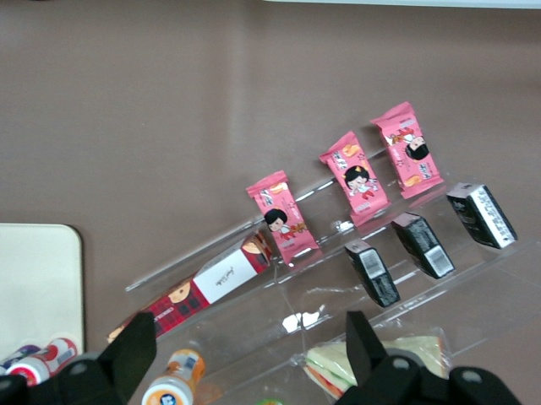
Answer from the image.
Prompt: I need the actual distance from the point at (322, 276) to the point at (224, 217), not the on-screen one. Roughly is fine. Don't use digits.
Response: Eighteen centimetres.

Prompt: I need the actual distance from the point at (31, 318) to the point at (331, 99), not the on-screen one. Roughly is fine. Don't use digits.
Response: Sixty-two centimetres.

Prompt: I need the actual distance from the point at (36, 299) to the point at (310, 292), not the on-screen one. Roughly is fine. Don't use digits.
Response: Forty-six centimetres.

Prompt: From where this photo was taken, how far away is the point at (36, 299)? Roughly is fine. Don't use digits.
Response: Fifty-four centimetres.

Prompt: does the point at (322, 276) sit further than 100 centimetres away from the lens
Response: Nope.

Prompt: Estimate how far from the lens the point at (511, 175) is. Roughly is fine. Don't use digits.
Response: Forty-nine centimetres.

